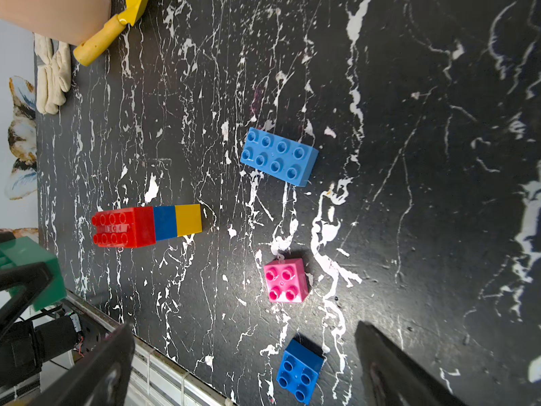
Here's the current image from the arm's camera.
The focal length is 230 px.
How big is the depth gap between pixel <136, 28> and pixel <459, 192>?
a: 2 inches
b: 6 inches
c: 3 inches
Answer: b
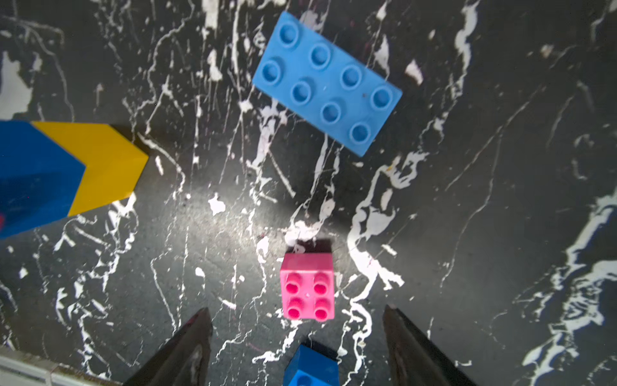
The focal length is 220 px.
How big is the depth gap between pixel <215, 288> and pixel <484, 83>?
a: 2 inches
b: 8 inches
c: 4 inches
d: 1 inch
Answer: a
